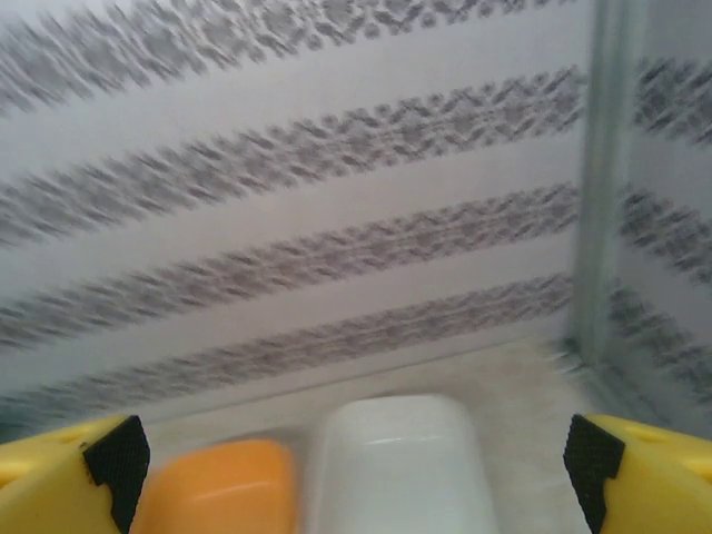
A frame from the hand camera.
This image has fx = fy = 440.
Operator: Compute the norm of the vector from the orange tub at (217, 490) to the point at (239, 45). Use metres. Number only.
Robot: 0.486
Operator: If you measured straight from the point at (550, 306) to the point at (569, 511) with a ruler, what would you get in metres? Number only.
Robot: 0.290
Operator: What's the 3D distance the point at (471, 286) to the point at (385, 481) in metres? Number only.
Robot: 0.275
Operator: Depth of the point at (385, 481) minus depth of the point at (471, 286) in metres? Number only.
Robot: -0.114
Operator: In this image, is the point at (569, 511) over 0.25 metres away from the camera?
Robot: yes
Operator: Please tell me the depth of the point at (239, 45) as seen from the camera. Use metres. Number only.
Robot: 0.436
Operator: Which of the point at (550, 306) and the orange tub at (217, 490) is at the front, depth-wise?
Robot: orange tub at (217, 490)
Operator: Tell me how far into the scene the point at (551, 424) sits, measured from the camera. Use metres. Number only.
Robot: 0.522
